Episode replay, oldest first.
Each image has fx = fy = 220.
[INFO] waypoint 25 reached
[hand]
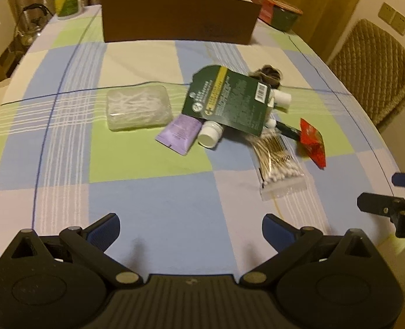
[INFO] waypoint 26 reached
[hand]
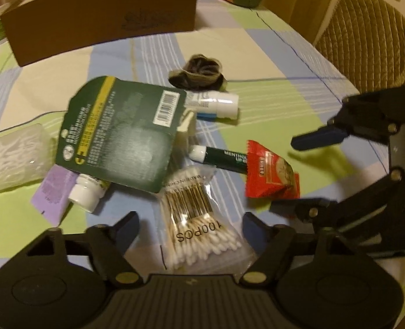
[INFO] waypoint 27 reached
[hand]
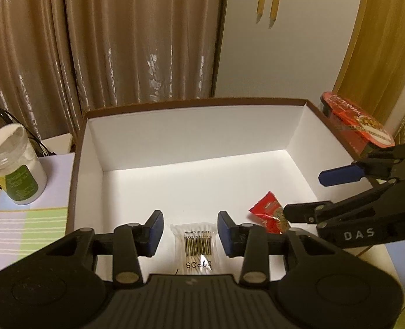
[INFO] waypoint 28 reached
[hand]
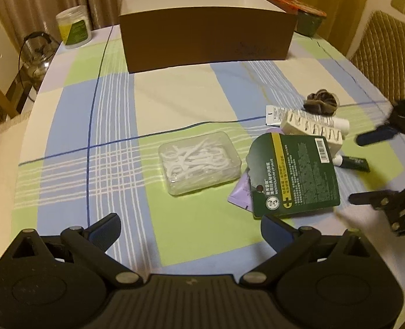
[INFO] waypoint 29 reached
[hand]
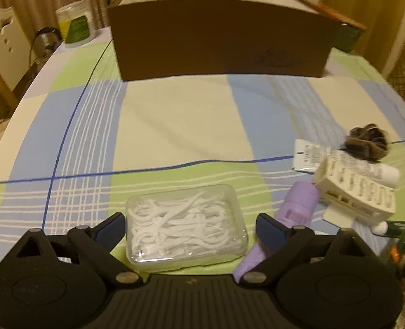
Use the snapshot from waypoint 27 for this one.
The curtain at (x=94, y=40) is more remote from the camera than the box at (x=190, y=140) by 0.586 meters.
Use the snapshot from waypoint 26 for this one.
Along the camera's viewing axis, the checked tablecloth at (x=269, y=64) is 0.315 meters out.
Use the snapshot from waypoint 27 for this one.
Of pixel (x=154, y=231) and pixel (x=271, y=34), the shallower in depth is pixel (x=154, y=231).
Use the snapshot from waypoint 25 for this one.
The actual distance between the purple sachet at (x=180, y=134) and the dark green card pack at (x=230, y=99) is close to 0.082 meters.
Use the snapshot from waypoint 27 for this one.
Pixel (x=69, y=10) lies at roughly 0.687 meters from the camera.
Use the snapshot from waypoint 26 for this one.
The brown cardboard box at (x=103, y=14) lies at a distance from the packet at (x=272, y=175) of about 0.338 meters.
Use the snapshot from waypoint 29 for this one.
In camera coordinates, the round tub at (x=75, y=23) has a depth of 0.336 meters.
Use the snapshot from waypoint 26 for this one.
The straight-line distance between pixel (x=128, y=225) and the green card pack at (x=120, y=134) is 0.078 meters.
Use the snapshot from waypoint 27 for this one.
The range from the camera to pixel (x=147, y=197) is 0.301 meters.
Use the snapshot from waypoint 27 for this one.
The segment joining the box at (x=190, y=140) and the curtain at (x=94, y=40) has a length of 1.007 meters.
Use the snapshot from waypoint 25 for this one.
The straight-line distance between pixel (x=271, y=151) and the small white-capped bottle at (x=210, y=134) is 0.083 meters.
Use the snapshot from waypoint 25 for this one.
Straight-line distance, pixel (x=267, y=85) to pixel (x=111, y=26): 0.329 meters.
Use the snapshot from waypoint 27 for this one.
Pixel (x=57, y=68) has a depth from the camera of 0.875 meters.
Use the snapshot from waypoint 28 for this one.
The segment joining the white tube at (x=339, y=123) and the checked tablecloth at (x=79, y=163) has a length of 0.382 meters.
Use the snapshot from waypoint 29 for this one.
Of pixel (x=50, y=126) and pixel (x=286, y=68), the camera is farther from pixel (x=286, y=68).
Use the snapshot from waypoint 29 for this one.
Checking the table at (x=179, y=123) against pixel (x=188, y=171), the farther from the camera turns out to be the table at (x=179, y=123).
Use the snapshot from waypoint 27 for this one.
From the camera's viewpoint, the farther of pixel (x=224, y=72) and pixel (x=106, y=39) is pixel (x=224, y=72).
